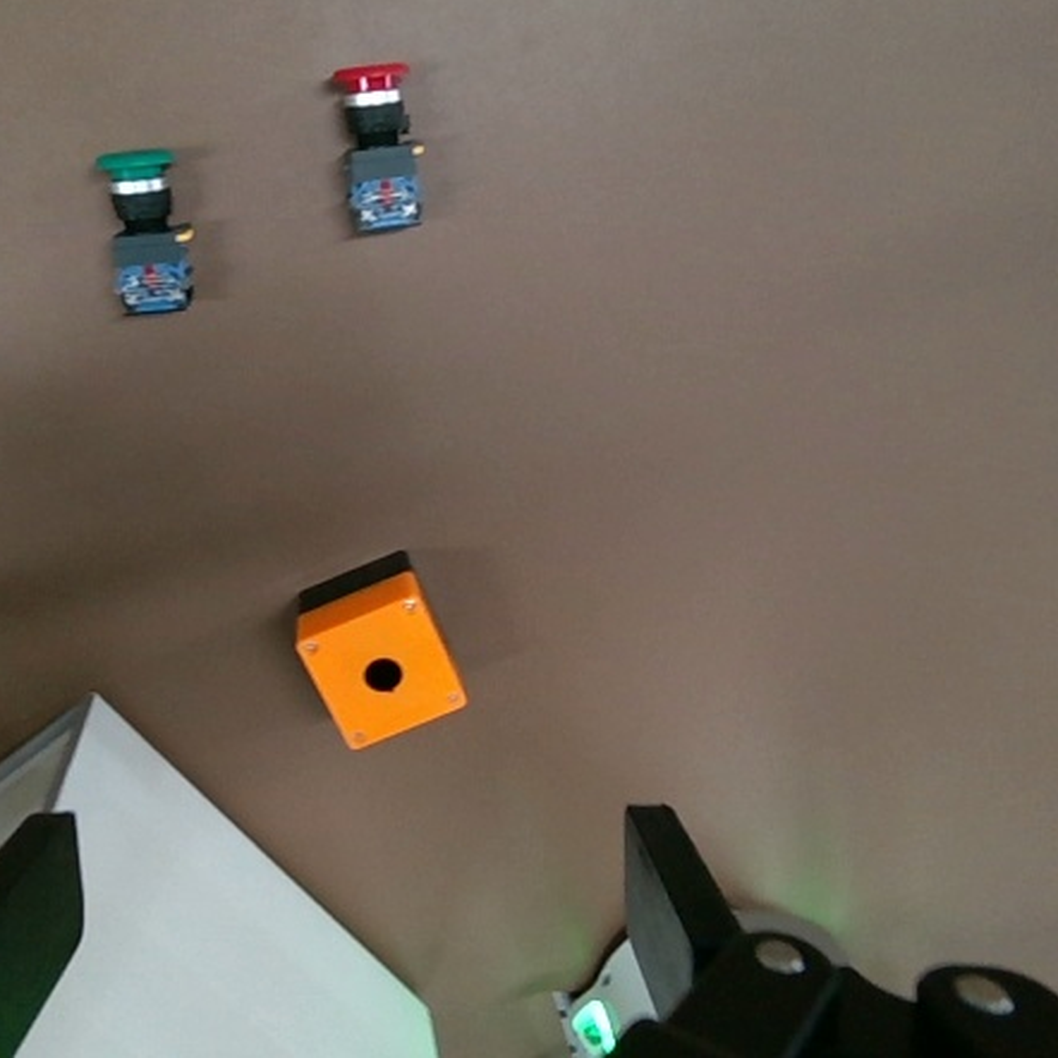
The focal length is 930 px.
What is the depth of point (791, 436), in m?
0.557
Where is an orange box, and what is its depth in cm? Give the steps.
Pixel: (374, 652)
Edge pixels: (341, 575), (405, 729)
Span in the image = sqrt((405 - 341)^2 + (729 - 575)^2) = 167 px
True span: about 9.8 cm
Depth = focal length * true span / span in the image = 930 * 9.8 / 167 = 54.6 cm
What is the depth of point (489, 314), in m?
0.514
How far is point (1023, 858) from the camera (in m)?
0.694
